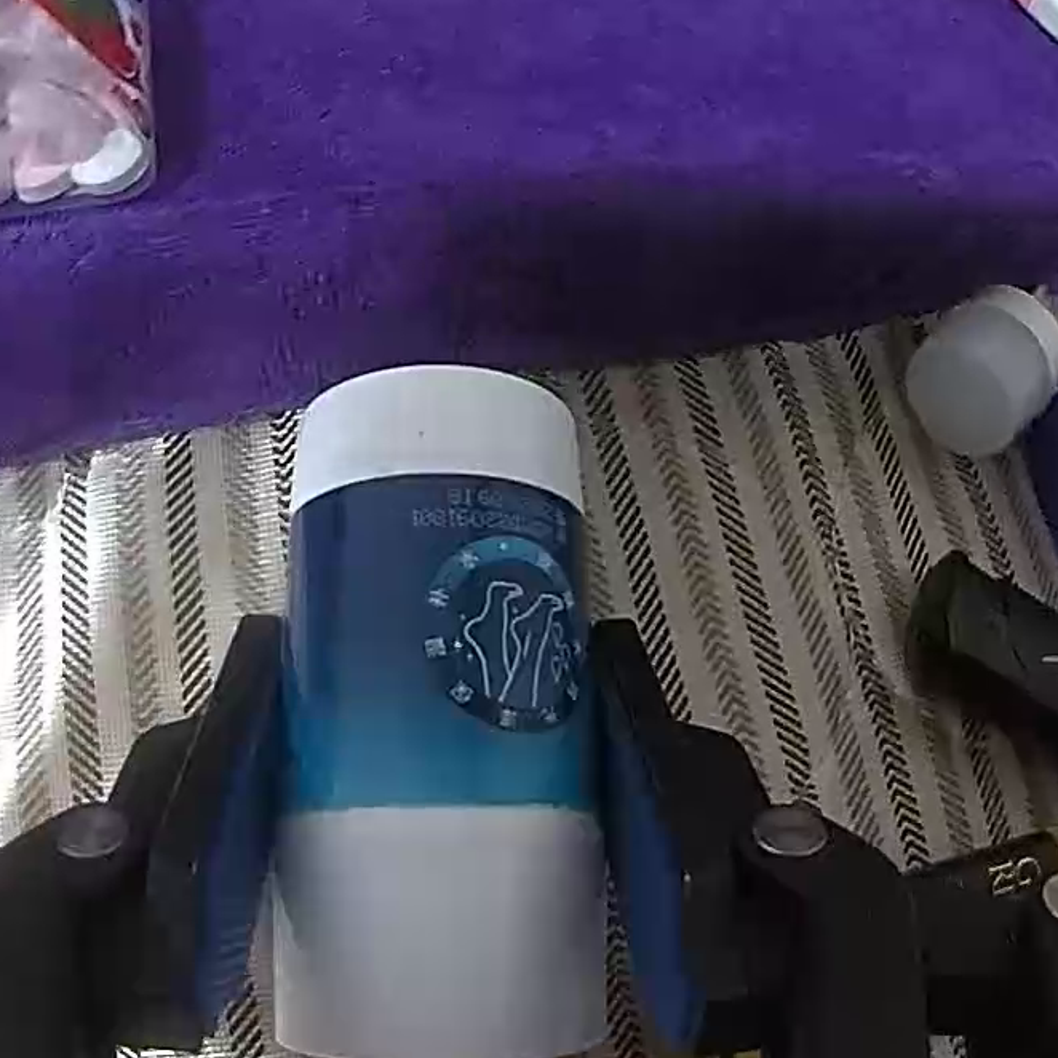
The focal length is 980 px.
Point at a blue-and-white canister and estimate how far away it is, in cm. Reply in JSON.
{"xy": [437, 841], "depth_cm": 8.6}
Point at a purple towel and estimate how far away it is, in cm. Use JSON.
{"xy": [526, 69], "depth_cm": 17.6}
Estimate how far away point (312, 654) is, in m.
0.100
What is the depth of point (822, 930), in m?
0.064
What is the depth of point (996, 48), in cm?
19.9
